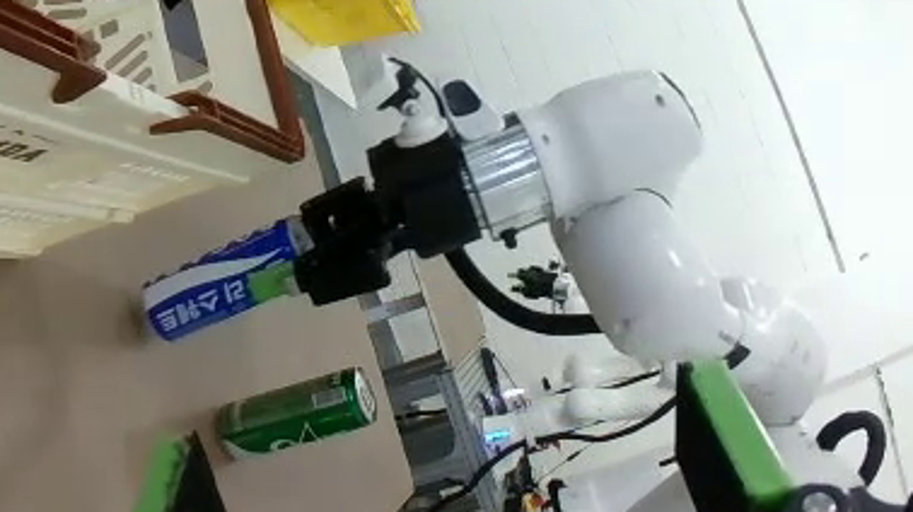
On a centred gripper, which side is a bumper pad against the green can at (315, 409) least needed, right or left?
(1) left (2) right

2

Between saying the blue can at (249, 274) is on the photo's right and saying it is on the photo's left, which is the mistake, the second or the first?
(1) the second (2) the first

2

